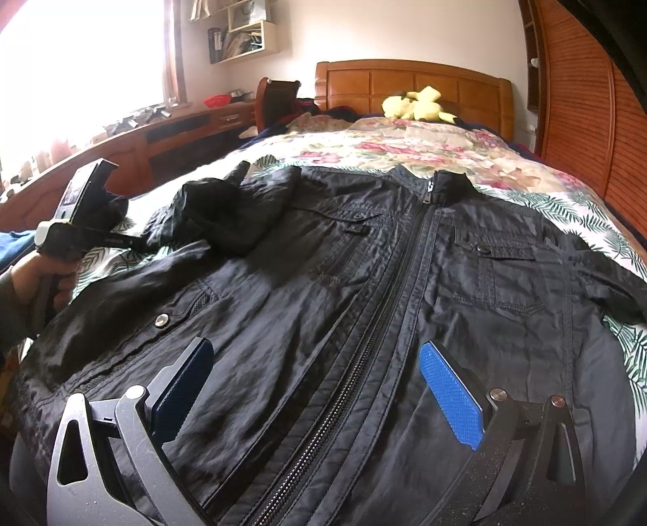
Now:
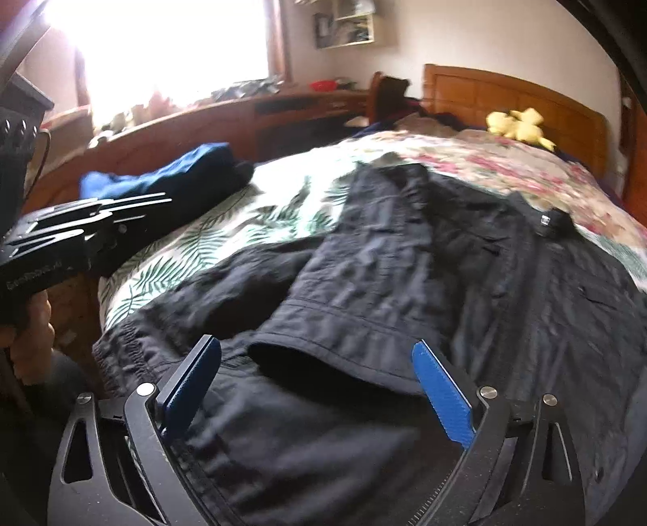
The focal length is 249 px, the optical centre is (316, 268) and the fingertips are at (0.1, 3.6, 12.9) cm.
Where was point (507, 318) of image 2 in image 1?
[366, 307]
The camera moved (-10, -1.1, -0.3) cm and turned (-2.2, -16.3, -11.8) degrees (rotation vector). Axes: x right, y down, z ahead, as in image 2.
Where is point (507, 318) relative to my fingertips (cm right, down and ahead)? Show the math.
In image 1: (366, 307)
Lens distortion: too large to triangulate
Depth ≈ 18.8 cm
Right of the camera ≈ 18.8 cm
Down from the camera ≈ 5.0 cm
Offset = (right, down, depth) - fingertips = (18.8, 5.0, 18.8) - (0.1, 3.6, 12.9) = (18.7, 1.4, 5.9) cm
Between the fingers? no
